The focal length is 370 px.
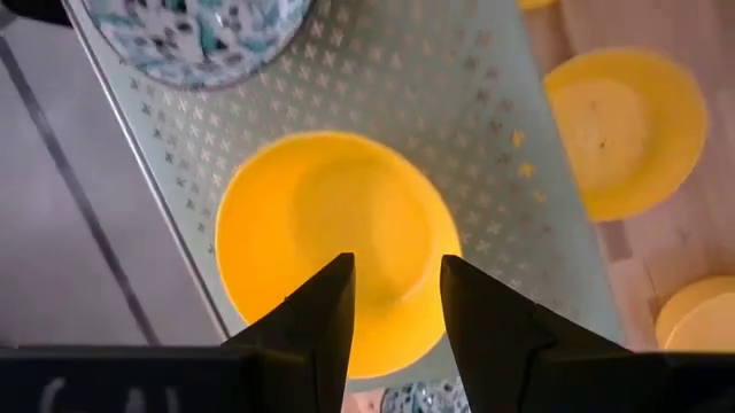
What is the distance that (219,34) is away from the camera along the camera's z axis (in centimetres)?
18.7

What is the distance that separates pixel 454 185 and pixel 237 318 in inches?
6.35

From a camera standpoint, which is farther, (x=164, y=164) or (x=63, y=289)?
(x=63, y=289)

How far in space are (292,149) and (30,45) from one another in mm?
2044

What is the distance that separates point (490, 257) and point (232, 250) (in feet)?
0.43

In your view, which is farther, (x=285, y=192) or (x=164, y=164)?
(x=164, y=164)

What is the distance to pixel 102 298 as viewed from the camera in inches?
71.15

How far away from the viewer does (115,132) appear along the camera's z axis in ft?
5.03

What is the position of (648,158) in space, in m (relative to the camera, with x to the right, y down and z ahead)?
(0.217, -0.040, 0.287)

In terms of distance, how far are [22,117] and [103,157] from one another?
456 millimetres

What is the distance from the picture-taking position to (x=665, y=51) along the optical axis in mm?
278

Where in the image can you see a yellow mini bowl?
(334,248)

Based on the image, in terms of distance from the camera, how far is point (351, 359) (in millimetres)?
187

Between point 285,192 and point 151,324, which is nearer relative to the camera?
point 285,192

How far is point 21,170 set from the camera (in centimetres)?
173.4

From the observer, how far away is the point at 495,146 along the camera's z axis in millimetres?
179

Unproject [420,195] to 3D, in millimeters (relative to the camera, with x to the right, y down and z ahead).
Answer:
(26, -7, 189)

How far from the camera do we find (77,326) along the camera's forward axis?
6.265ft

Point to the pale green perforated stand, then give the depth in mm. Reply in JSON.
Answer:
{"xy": [481, 149], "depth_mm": 181}
